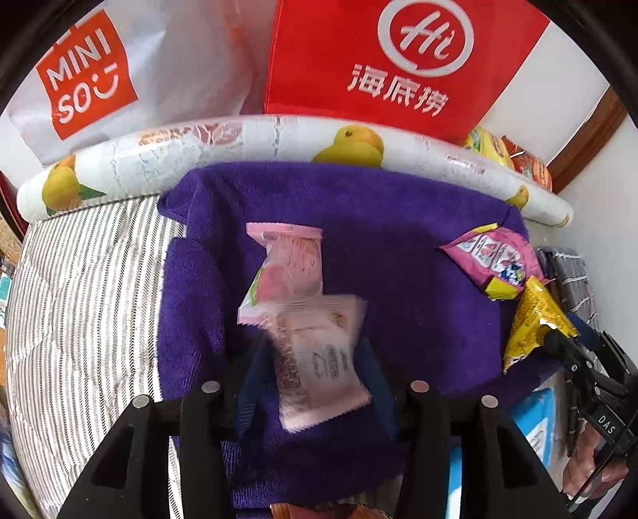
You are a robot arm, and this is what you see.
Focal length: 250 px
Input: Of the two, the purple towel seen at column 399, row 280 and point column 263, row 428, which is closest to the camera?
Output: point column 263, row 428
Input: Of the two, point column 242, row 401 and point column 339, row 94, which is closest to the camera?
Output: point column 242, row 401
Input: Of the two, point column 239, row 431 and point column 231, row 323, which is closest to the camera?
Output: point column 239, row 431
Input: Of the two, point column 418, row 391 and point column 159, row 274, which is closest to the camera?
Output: point column 418, row 391
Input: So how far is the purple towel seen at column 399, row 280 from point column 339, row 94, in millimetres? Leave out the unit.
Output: 164
